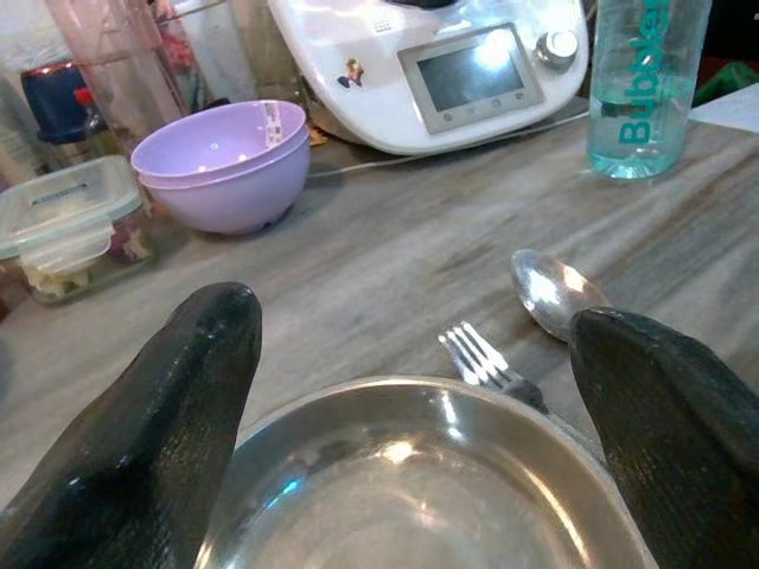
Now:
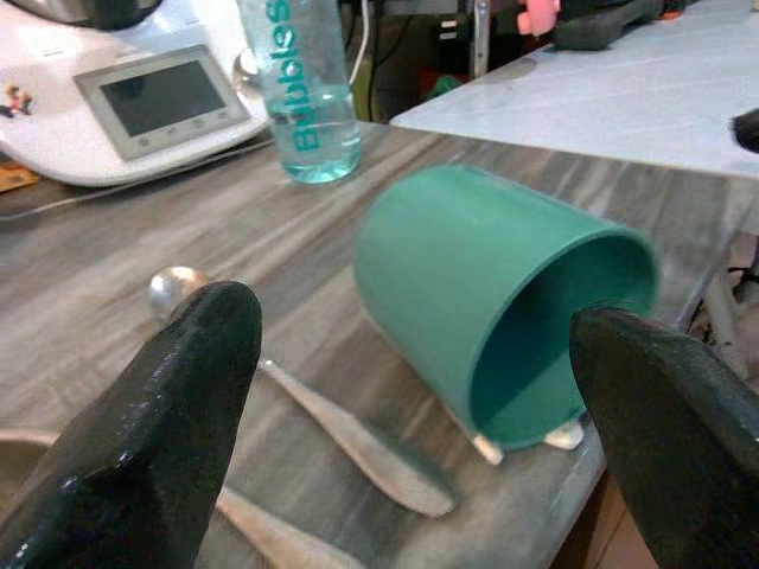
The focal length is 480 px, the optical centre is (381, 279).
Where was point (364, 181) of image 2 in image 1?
[685, 183]
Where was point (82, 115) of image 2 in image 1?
[401, 88]
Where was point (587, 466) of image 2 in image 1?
out of view
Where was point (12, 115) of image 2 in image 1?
[348, 85]
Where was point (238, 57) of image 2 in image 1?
[544, 37]
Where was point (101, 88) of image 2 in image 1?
[418, 63]
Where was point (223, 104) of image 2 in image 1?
[521, 85]
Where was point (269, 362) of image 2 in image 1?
hidden
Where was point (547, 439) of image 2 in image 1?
out of view
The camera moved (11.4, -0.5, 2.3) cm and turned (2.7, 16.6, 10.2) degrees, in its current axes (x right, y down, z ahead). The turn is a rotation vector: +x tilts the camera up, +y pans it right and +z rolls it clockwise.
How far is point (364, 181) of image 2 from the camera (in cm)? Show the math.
In image 1: (685, 183)
Lens distortion: small
Corrected for the turn = (685, 183) rotated by (-2.7, -16.6, -10.2) degrees = (499, 182)
Parallax in x = 499 − 364 = 135 px
Pixels from centre = 499 − 381 = 118 px
Depth = (focal length × move right − pixels from centre × move ahead) / parallax = (480 × 11.4 − 118 × 2.3) / 135 = (5472 − 271.4) / 135 = 5200.6 / 135 = 38.5 cm
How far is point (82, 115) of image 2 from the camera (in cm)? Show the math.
In image 1: (401, 88)
Lens distortion: small
Corrected for the turn = (401, 88) rotated by (-2.7, -16.6, -10.2) degrees = (227, 119)
Parallax in x = 227 − 82 = 145 px
Pixels from centre = 227 − 381 = -154 px
Depth = (focal length × move right − pixels from centre × move ahead) / parallax = (480 × 11.4 − (-154) × 2.3) / 145 = (5472 − (-354.2)) / 145 = 5826.2 / 145 = 40.2 cm
